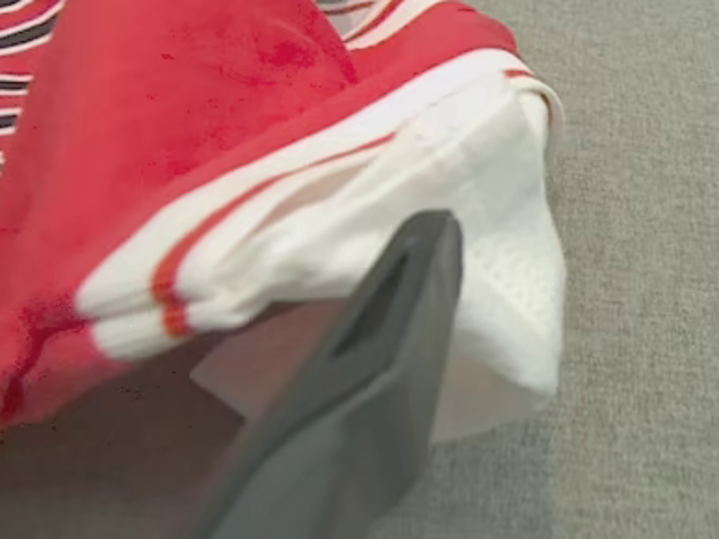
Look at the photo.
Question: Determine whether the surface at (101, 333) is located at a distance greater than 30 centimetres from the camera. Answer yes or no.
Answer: No.

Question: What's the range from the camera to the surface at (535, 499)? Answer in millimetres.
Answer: The camera is separated from the surface at (535, 499) by 185 millimetres.

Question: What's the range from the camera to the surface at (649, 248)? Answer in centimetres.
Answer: The surface at (649, 248) lies at roughly 22.8 centimetres from the camera.

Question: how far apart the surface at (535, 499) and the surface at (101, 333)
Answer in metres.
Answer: The real-world distance between the surface at (535, 499) and the surface at (101, 333) is approximately 0.089 metres.

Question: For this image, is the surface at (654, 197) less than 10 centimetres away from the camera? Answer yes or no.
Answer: No.

